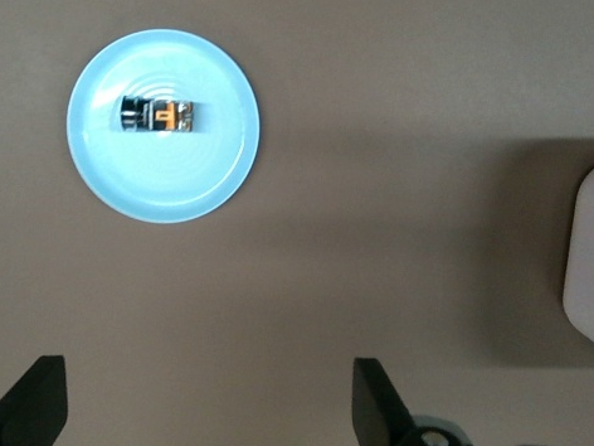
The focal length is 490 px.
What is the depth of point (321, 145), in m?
0.499
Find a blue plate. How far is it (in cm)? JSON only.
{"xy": [156, 175], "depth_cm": 49.4}
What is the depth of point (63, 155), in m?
0.494
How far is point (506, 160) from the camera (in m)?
0.506
